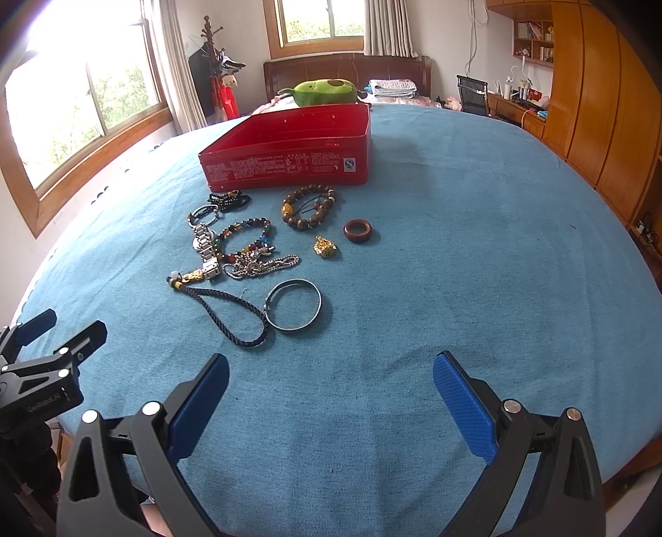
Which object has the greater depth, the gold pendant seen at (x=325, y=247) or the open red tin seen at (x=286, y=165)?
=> The open red tin is more distant.
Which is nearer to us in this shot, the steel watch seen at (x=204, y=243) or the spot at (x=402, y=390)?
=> Closer: the spot at (x=402, y=390)
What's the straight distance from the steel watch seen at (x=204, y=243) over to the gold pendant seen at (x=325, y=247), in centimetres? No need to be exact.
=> roughly 14 centimetres
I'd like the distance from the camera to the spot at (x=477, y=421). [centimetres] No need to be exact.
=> Around 6 centimetres.
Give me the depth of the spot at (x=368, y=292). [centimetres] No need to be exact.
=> Roughly 21 centimetres.
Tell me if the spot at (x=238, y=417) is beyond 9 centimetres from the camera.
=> yep
